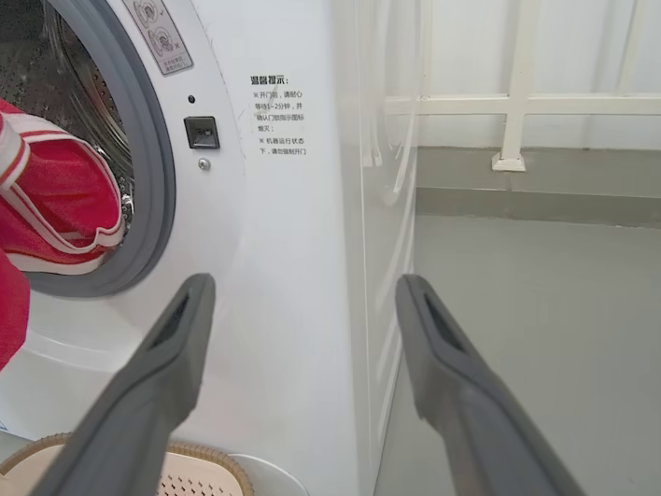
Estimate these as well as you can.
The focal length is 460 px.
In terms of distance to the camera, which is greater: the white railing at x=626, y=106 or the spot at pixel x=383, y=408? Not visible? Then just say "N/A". the white railing at x=626, y=106
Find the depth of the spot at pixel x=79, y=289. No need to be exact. 41 centimeters
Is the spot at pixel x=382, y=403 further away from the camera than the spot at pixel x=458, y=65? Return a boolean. false
